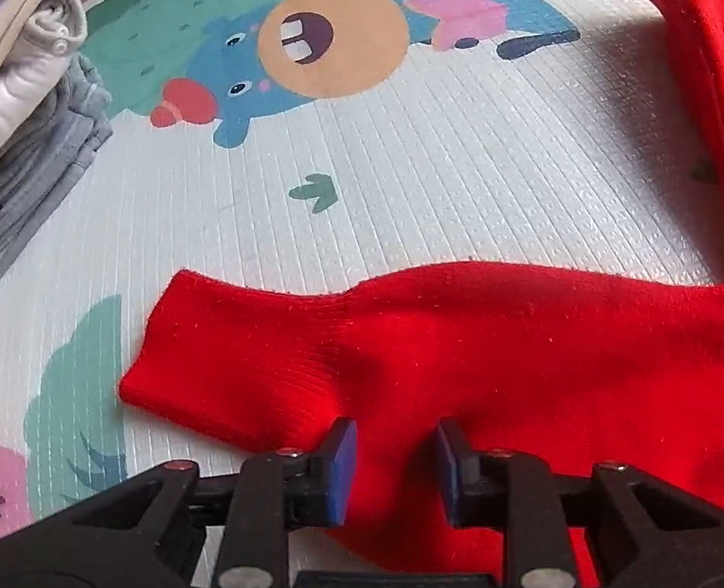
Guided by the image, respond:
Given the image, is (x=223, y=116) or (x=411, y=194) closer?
(x=411, y=194)

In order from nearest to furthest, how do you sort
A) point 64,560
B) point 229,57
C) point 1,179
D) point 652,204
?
point 64,560 → point 652,204 → point 1,179 → point 229,57

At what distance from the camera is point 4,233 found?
26.0 cm

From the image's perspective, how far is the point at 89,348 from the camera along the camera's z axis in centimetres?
21.8

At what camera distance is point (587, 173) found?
7.96 inches

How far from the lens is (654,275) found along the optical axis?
0.558 feet

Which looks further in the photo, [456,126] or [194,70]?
[194,70]

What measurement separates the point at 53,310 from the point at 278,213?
135 millimetres

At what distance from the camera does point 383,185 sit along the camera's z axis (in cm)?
22.1

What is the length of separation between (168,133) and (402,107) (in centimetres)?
14.4

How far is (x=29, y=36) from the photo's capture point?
0.683 ft

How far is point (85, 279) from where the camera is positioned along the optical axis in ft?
0.790

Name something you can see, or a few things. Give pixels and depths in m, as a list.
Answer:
- cartoon-printed play mat [430,160]: 0.223 m

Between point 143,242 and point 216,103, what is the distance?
0.340ft

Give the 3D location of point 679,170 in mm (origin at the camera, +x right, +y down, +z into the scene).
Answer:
(142, -57, 192)

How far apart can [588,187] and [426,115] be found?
0.287ft

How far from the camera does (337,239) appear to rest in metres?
0.212

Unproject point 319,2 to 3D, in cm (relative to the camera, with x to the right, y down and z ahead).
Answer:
(-3.5, -21.3, 32.8)
